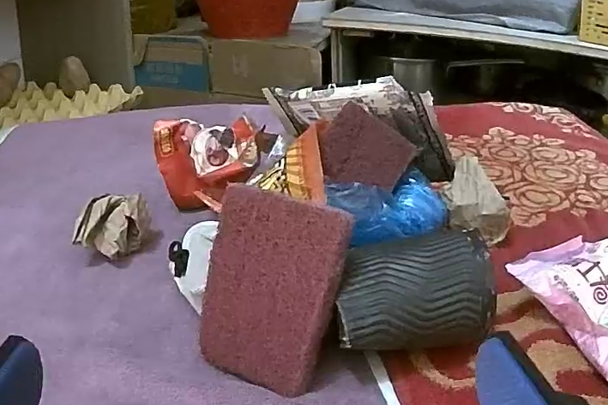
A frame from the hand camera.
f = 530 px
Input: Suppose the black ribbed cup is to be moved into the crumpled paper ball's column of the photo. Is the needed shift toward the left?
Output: Yes
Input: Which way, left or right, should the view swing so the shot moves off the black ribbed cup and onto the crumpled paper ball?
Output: Left
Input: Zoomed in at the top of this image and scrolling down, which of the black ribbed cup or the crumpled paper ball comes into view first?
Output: The crumpled paper ball
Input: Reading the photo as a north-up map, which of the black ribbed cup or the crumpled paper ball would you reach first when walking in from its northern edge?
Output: The crumpled paper ball
